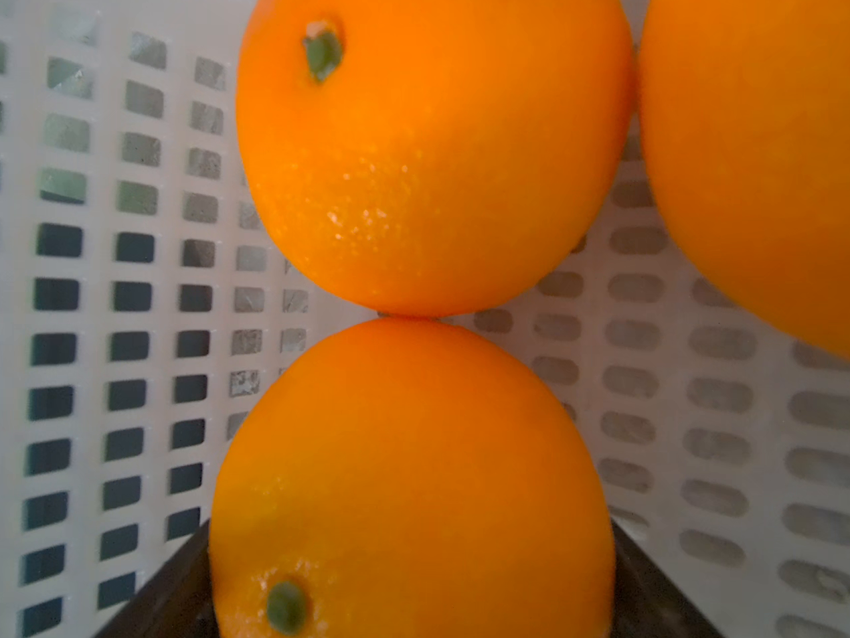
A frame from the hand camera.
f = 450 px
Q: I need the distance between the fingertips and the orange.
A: about 4.3 centimeters
